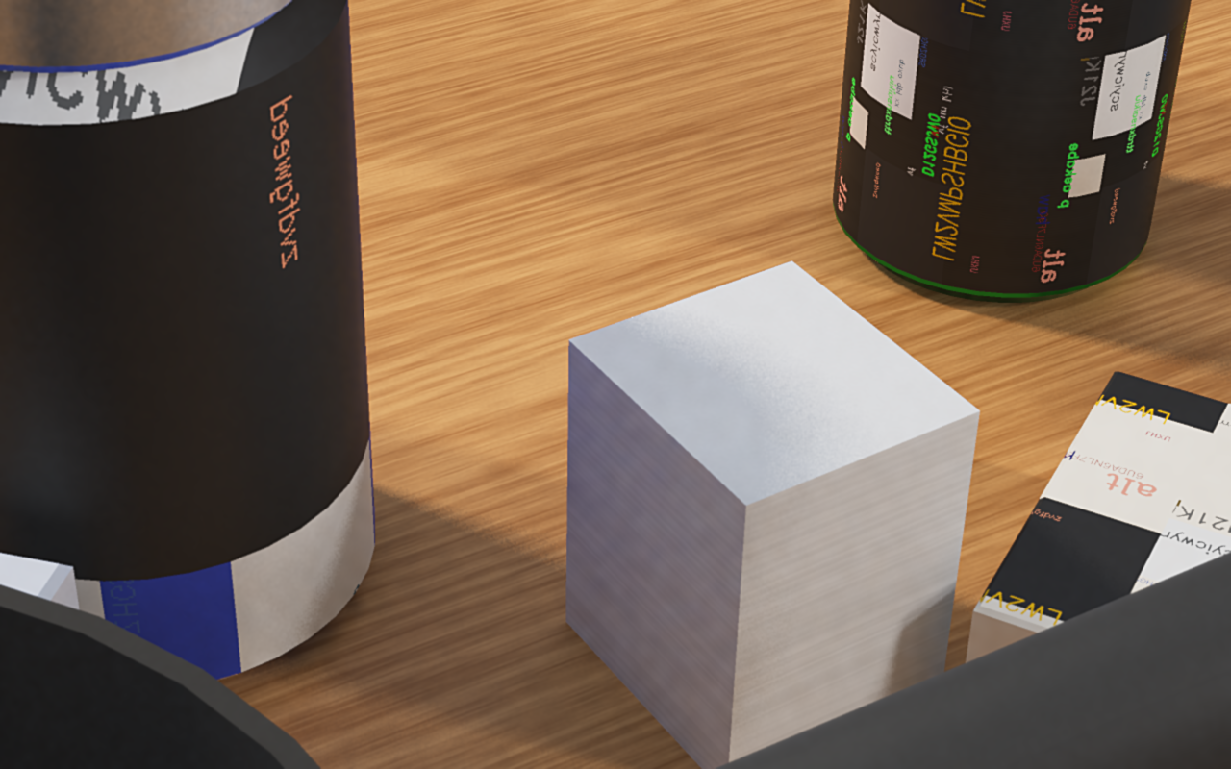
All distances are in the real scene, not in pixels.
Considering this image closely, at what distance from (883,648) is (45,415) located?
132 millimetres

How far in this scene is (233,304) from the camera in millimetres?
343

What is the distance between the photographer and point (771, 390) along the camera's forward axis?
0.359 m

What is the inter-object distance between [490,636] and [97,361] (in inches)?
3.58

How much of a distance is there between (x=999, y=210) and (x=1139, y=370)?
41 millimetres

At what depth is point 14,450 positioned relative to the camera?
35.2cm

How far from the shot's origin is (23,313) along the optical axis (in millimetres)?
336

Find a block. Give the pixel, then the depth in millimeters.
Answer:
(761, 510), 339 millimeters

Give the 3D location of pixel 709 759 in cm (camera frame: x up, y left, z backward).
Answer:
(-5.8, -1.5, -37.2)

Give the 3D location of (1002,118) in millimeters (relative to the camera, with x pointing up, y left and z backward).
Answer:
(50, -73, -453)

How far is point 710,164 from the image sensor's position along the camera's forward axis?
1.716 feet

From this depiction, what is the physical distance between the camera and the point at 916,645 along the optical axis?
379 mm

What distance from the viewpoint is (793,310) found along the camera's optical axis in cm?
37.6

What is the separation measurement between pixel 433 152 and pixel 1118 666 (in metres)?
0.311

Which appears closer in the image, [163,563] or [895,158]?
[163,563]

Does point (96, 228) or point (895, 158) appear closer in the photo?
point (96, 228)

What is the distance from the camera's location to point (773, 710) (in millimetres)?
366

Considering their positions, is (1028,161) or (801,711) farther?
(1028,161)
